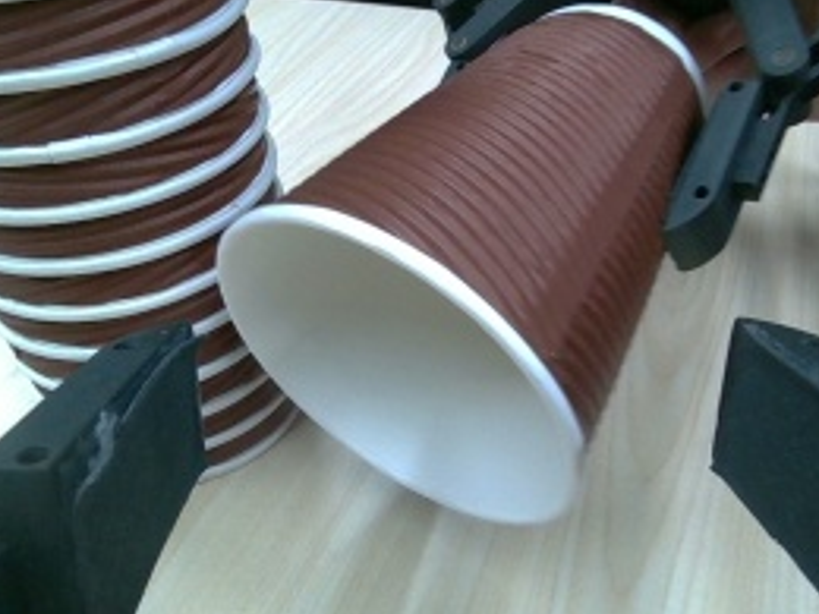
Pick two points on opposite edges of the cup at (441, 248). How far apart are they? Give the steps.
Real size ≈ 10.8 cm
Edges: (365, 459), (521, 30)
Size in pixels = √((521 - 365)² + (459 - 30)²) = 456 px
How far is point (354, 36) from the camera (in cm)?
50.5
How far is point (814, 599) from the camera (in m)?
0.175
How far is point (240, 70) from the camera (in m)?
0.159
